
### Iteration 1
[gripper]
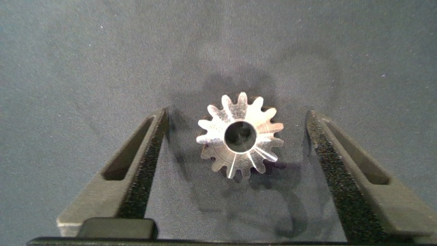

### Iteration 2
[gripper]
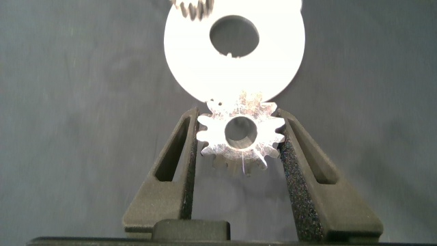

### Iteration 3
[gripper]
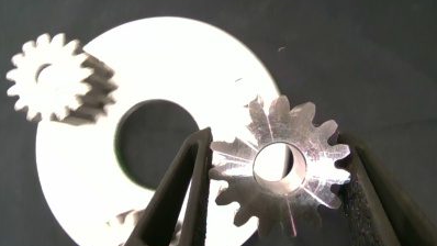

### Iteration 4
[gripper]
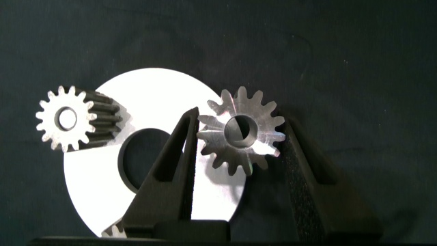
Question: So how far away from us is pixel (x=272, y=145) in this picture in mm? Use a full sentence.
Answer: The depth of pixel (x=272, y=145) is 110mm.

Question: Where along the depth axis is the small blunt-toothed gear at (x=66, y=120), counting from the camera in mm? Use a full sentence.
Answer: Along the camera's viewing axis, the small blunt-toothed gear at (x=66, y=120) is 140mm out.

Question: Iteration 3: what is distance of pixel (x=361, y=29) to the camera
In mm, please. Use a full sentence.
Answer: The depth of pixel (x=361, y=29) is 191mm.

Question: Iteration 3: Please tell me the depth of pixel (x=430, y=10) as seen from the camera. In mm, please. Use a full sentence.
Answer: The distance from the camera to pixel (x=430, y=10) is 187mm.

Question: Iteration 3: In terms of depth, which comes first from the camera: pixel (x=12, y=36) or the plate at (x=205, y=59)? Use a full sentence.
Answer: Comparing how far pixel (x=12, y=36) and the plate at (x=205, y=59) are from the camera, the nearer is the plate at (x=205, y=59).

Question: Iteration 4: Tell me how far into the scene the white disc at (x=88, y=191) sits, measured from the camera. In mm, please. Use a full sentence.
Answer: The distance from the camera to the white disc at (x=88, y=191) comes out to 163mm.

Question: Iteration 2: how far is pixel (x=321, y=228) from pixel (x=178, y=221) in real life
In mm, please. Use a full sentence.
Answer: Going straight from pixel (x=178, y=221) to pixel (x=321, y=228) covers 43mm.

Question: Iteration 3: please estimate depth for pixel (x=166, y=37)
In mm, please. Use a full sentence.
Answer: Pixel (x=166, y=37) lies at roughly 198mm from the camera.

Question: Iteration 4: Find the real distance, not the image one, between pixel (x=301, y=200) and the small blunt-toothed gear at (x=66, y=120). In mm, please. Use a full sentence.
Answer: The actual distance between pixel (x=301, y=200) and the small blunt-toothed gear at (x=66, y=120) is close to 144mm.

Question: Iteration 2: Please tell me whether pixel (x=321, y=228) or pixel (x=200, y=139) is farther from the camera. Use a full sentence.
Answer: Between pixel (x=321, y=228) and pixel (x=200, y=139), the one lying at greater depth is pixel (x=200, y=139).

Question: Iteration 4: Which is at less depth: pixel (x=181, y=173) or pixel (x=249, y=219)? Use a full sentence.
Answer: Between pixel (x=181, y=173) and pixel (x=249, y=219), the one more in the foreground is pixel (x=181, y=173).

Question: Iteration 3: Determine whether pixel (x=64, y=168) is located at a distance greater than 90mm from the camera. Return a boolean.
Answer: true

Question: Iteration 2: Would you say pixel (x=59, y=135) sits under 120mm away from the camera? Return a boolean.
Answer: false

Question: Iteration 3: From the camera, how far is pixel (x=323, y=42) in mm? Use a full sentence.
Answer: Pixel (x=323, y=42) lies at roughly 193mm from the camera.

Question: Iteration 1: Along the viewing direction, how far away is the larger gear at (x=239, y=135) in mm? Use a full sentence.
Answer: The depth of the larger gear at (x=239, y=135) is 121mm.

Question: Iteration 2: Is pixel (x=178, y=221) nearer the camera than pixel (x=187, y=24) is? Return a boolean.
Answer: true

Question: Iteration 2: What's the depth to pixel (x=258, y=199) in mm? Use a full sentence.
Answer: From the lens, pixel (x=258, y=199) is about 213mm away.

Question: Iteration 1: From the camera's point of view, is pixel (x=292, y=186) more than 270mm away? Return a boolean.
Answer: false

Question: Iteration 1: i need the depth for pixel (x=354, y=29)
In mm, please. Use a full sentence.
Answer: Pixel (x=354, y=29) lies at roughly 125mm from the camera.

